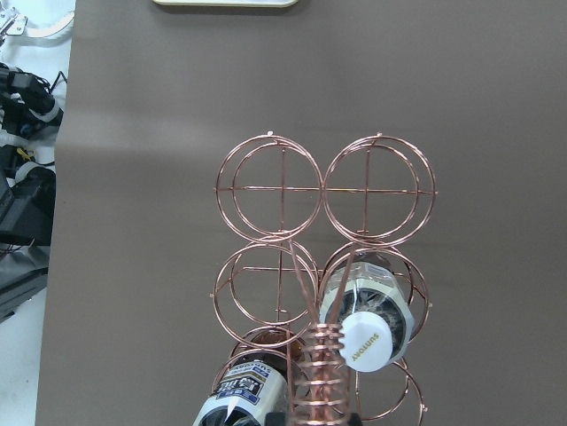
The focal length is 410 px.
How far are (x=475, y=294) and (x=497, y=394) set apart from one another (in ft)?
0.398

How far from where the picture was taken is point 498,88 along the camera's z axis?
47.8 centimetres

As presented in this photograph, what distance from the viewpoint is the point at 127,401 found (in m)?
0.544

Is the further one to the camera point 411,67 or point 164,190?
point 164,190

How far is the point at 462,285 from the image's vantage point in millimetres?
488

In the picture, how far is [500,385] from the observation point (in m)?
0.484

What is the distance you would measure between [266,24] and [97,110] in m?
0.245

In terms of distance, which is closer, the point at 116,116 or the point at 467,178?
the point at 467,178

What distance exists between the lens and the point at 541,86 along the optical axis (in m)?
0.472

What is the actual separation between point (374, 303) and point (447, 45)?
35.7 cm

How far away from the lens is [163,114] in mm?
530

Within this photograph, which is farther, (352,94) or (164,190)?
(164,190)

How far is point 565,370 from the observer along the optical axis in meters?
0.474

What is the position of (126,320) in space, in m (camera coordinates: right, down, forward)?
(-0.207, 0.138, 0.542)

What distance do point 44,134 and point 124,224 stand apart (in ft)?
0.790

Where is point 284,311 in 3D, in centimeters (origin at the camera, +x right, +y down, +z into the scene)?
(0.1, 11.7, 50.1)

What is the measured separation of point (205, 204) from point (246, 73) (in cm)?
17.3

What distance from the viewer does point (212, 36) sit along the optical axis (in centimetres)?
52.0

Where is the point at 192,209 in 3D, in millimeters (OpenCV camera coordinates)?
(-117, -8, 528)

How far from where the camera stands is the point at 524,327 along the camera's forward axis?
1.574 ft

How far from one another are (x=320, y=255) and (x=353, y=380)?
0.522 feet
